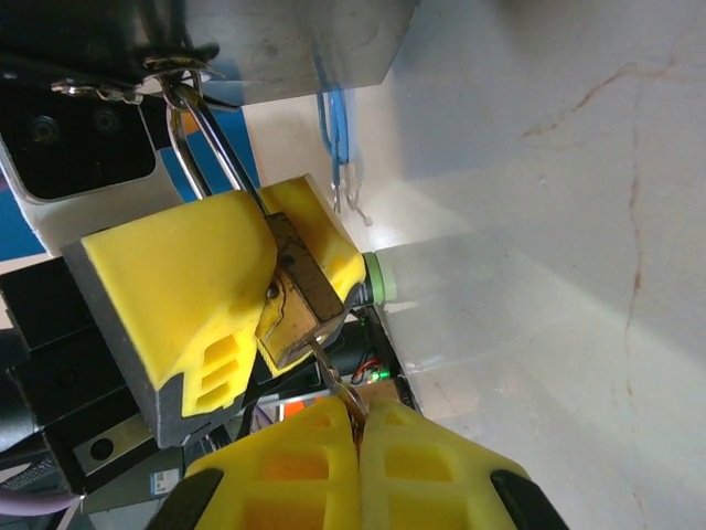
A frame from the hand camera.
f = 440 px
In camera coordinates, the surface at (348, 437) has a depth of 7cm.
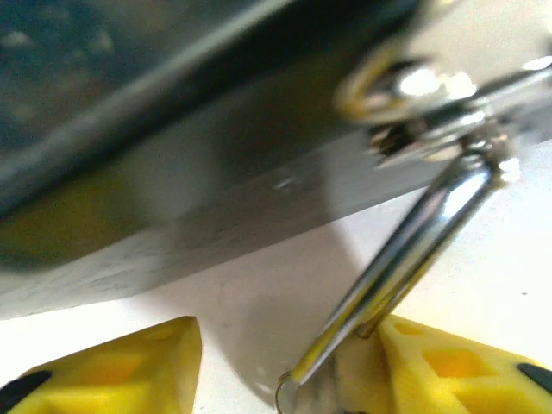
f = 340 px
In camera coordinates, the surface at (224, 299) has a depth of 11cm.
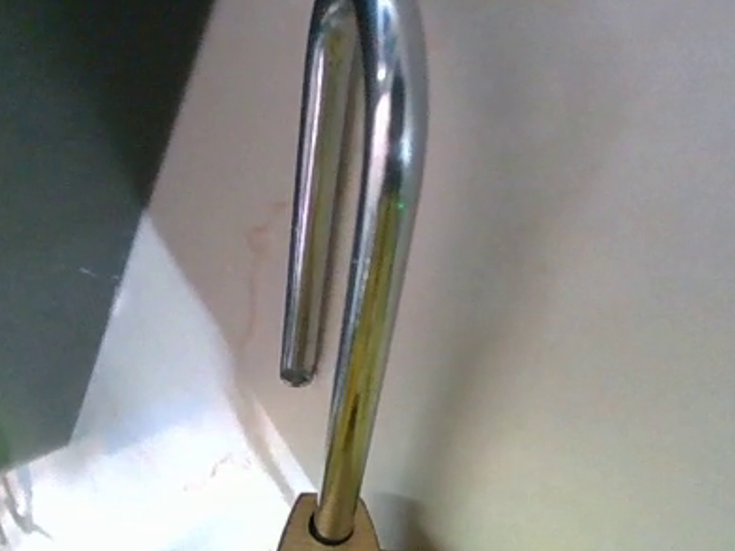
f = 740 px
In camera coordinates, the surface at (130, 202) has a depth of 11cm.
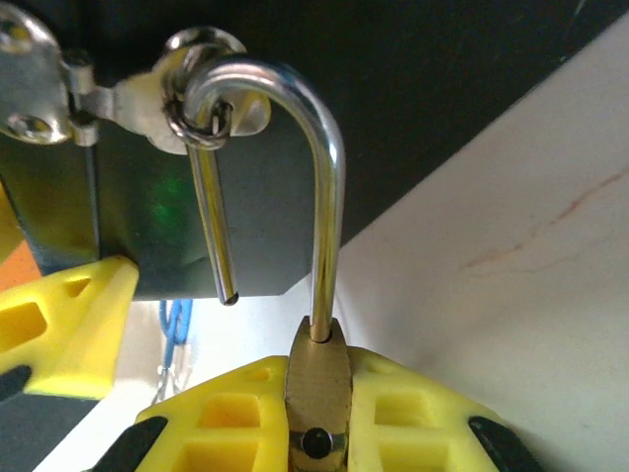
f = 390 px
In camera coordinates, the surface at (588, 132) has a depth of 6cm.
